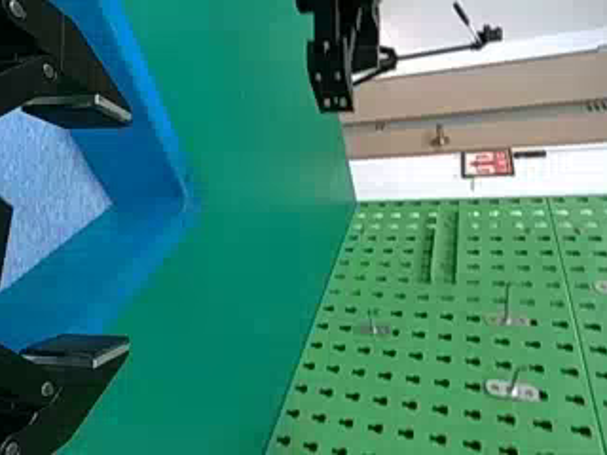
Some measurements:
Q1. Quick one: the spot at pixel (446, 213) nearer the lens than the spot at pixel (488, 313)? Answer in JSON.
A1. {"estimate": false}

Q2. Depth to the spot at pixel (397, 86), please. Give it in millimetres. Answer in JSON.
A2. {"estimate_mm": 2059}

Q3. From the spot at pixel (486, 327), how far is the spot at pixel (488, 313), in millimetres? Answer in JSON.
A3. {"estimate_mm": 35}

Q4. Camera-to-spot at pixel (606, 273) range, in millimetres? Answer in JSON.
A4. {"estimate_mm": 797}

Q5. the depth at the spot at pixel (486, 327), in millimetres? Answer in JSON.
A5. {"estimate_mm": 768}

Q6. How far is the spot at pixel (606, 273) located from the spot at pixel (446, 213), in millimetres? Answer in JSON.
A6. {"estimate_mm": 382}

